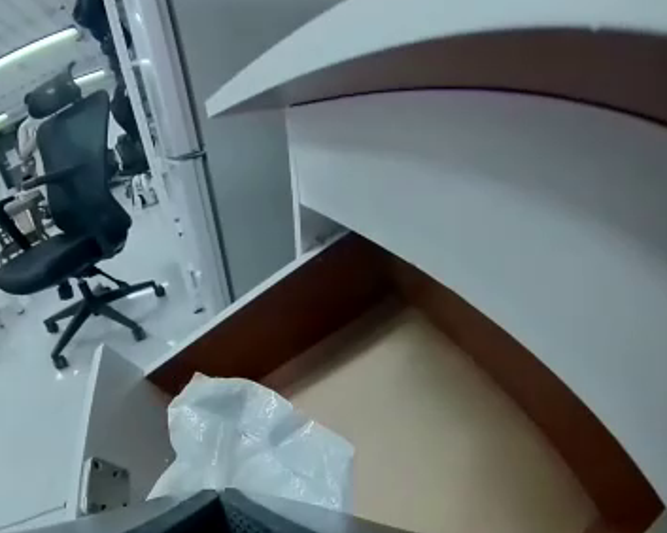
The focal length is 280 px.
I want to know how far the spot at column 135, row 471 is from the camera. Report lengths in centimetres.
13.7 cm

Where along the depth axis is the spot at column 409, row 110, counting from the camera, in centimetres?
11.6 cm

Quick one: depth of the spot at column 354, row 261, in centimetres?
28.9 cm

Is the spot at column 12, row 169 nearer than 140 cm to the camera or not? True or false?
false

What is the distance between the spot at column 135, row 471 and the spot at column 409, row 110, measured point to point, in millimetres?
266 mm

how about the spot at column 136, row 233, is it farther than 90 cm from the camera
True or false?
true

